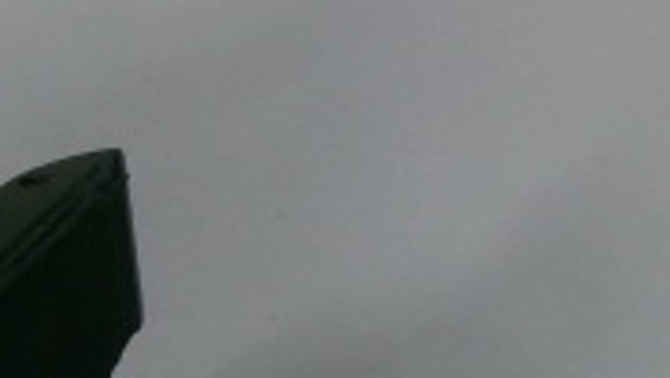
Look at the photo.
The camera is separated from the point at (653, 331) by 5.5 in.
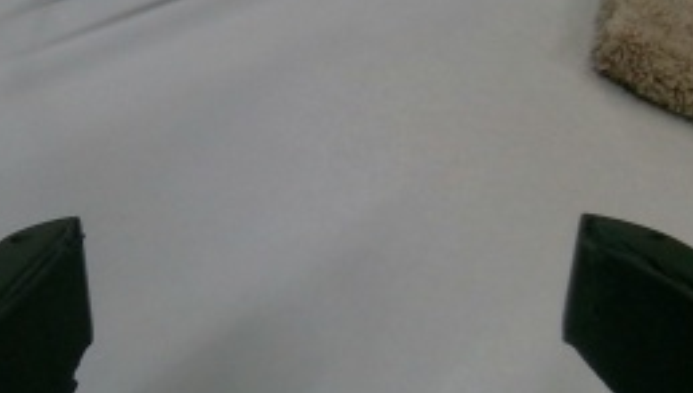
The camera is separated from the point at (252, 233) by 6.4 in.
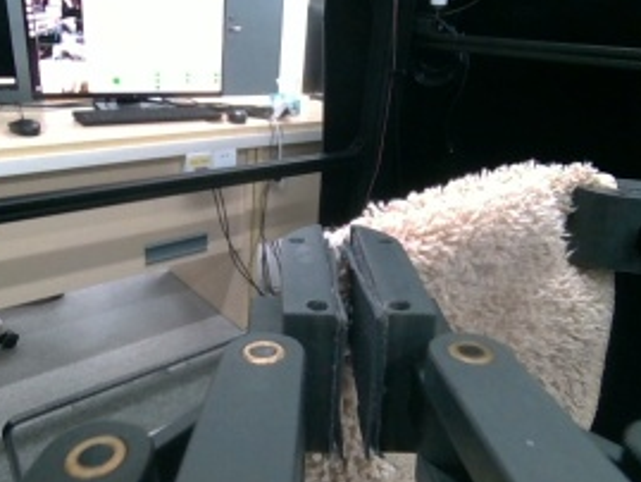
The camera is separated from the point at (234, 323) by 73.3 in.
